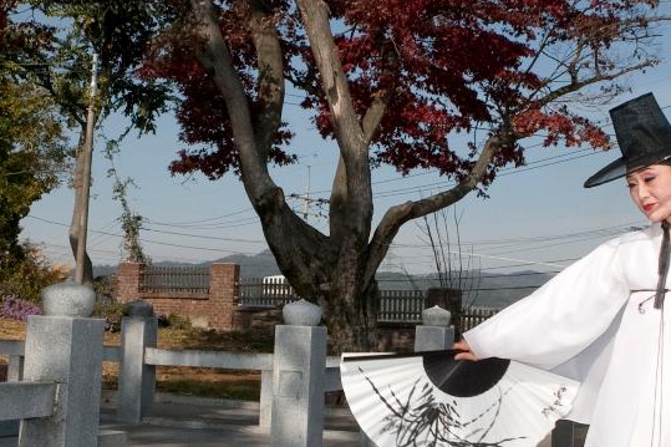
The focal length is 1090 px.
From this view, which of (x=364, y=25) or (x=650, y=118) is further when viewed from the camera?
(x=364, y=25)

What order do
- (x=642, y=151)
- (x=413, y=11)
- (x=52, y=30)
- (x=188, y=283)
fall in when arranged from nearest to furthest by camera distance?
(x=642, y=151), (x=413, y=11), (x=52, y=30), (x=188, y=283)

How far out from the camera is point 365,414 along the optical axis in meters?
5.09

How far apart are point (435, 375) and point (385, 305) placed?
19869mm

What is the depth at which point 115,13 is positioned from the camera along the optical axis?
69.0 ft

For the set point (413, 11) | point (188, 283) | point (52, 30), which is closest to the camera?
point (413, 11)

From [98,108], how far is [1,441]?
1732cm

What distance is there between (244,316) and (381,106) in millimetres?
13184

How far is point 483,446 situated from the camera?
16.4ft

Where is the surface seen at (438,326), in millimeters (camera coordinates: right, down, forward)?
(1030, 1028, 10978)

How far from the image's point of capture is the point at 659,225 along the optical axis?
4.49 m

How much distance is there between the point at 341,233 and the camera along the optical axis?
47.0 feet

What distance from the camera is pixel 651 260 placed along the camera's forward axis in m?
4.42

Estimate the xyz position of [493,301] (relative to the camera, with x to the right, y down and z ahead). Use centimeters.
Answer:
(341, 168, 2374)

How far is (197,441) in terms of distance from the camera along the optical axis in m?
11.0

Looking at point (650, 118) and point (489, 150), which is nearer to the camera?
point (650, 118)

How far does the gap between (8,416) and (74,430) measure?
468mm

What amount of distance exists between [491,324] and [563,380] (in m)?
0.57

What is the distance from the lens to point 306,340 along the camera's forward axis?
869 centimetres

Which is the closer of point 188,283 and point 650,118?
point 650,118

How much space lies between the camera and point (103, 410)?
44.7 ft

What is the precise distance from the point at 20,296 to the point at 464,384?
2191 centimetres

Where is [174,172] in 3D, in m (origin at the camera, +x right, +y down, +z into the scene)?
(-2.51, -0.80, 17.03)
